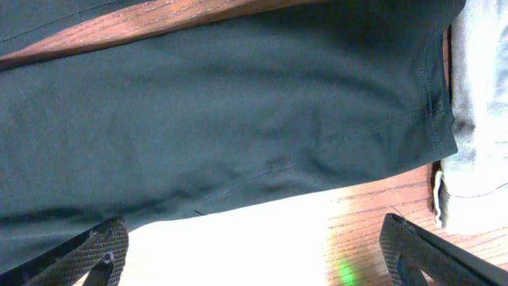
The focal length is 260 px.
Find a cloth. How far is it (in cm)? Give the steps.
Position in the image: (239, 112)
Edges: (206, 25), (247, 205)
Size in pixels = sqrt((247 - 206)**2 + (205 - 25)**2) = 185 px
Real size ~ 13.5 cm
Distance from the camera = focal length * real size / size in pixels = 260 * 13.5 / 185 = 19.0 cm
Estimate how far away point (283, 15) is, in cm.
15.8
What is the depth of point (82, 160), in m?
0.20
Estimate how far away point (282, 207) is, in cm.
21.2
